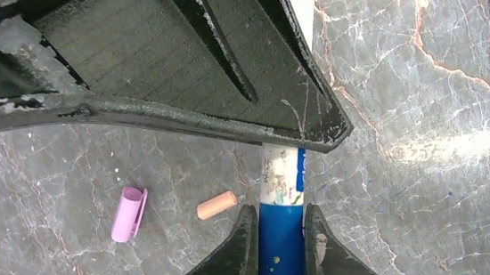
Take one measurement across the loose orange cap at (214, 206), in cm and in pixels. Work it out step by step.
Real span ≈ 3.4 cm
Opposite edges: (196, 215), (235, 196)
Span in pixels = √((235 - 196)² + (215 - 196)²) = 43 px
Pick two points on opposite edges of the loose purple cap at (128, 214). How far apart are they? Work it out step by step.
Real span ≈ 4.4 cm
Opposite edges: (121, 242), (136, 187)
Span in pixels = √((136 - 121)² + (242 - 187)²) = 57 px
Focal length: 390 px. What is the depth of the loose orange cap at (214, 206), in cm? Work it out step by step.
Depth = focal length · real span / span in pixels = 390 · 3.4 / 43 = 30.8 cm
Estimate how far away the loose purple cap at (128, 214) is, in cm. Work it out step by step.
Depth = focal length · real span / span in pixels = 390 · 4.4 / 57 = 30.1 cm
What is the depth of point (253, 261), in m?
0.09
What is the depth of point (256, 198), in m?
0.30
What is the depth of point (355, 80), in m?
0.28
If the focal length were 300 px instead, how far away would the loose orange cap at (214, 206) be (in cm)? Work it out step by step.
Depth = focal length · real span / span in pixels = 300 · 3.4 / 43 = 23.7 cm
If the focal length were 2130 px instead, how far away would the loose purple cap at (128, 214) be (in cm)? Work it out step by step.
Depth = focal length · real span / span in pixels = 2130 · 4.4 / 57 = 164.4 cm
